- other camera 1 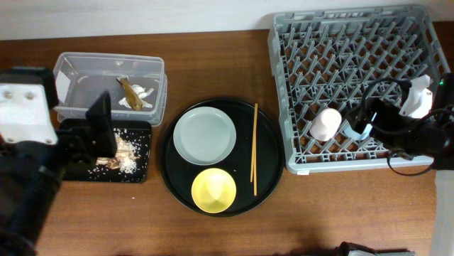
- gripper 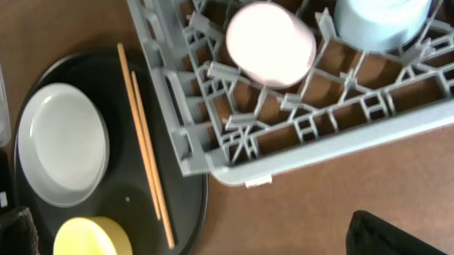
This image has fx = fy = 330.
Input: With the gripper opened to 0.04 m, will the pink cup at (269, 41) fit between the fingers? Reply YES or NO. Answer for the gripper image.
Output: NO
